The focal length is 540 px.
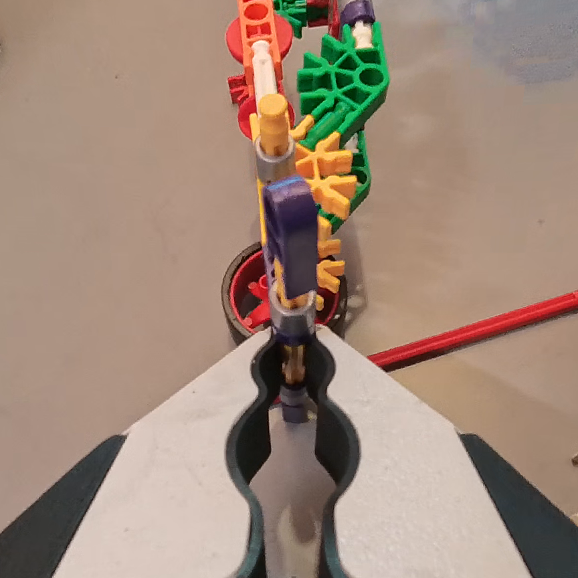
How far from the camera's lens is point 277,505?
0.166m

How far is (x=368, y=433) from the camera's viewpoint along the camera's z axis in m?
0.092

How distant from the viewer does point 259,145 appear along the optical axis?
12.7cm

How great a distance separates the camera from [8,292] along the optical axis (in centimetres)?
22.2

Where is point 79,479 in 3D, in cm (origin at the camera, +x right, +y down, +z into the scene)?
(-3.3, 3.1, 8.1)

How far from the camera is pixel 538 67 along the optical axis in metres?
0.256

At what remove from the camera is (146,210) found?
0.237 meters

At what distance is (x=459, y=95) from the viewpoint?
0.828 feet

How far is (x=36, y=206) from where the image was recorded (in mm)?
244

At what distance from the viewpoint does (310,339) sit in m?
0.121
